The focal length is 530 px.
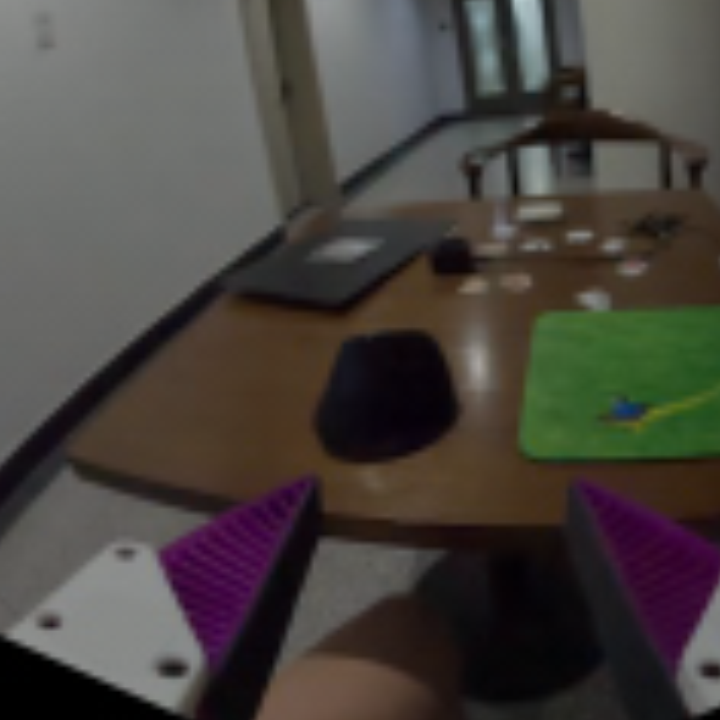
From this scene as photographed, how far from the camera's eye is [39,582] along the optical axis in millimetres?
1211

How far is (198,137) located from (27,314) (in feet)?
4.30

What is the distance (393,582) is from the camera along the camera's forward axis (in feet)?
3.58

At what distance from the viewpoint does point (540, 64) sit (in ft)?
18.47

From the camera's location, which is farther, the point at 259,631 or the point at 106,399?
the point at 106,399

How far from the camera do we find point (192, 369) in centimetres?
55.3

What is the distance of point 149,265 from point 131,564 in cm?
239.9

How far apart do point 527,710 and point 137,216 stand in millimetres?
2247

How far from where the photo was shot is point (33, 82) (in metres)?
1.45

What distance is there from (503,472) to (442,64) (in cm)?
700.6

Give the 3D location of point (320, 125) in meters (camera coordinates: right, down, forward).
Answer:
(-0.331, -1.700, 3.651)

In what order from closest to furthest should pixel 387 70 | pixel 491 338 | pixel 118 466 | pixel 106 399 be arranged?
1. pixel 118 466
2. pixel 491 338
3. pixel 106 399
4. pixel 387 70

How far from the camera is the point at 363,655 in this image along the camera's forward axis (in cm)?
34.9

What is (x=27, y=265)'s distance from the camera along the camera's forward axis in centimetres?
162.2

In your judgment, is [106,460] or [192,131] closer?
[106,460]

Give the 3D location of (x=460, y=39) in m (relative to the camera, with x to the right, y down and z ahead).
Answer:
(1.174, -4.034, 5.807)

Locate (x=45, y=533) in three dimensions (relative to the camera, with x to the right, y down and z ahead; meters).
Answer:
(-1.010, 0.575, 1.394)

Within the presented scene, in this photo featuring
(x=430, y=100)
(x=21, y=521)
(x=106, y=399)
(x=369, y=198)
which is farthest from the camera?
(x=430, y=100)

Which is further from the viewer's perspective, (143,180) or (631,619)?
(143,180)

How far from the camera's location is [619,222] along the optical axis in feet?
2.24

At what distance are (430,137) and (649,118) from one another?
193.13 inches

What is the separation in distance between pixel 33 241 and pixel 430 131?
5.54 metres

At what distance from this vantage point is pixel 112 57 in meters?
1.80
